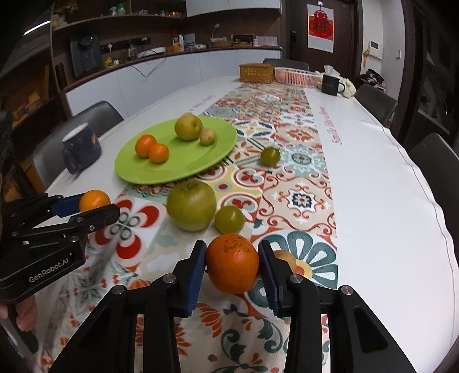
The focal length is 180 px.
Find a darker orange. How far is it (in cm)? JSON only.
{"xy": [233, 264], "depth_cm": 9.7}
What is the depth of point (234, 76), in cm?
94.9
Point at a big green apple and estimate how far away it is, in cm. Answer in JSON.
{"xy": [191, 205], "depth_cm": 15.2}
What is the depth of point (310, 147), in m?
0.29
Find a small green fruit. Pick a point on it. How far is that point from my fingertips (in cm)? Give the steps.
Where the fingertips would meet: pixel (233, 246), depth ≈ 12.9 cm
Small green fruit: pixel (229, 219), depth ≈ 16.2 cm
Ahead = object depth - fingertip depth = 16.2 - 12.9 = 3.3 cm
Right of the fingertips ≈ -0.3 cm
Down from the fingertips ≈ -1.6 cm
Distance = sqrt(ahead^2 + right^2 + down^2) = sqrt(3.3^2 + (-0.3)^2 + (-1.6)^2) = 3.7 cm
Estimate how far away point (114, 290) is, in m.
0.06
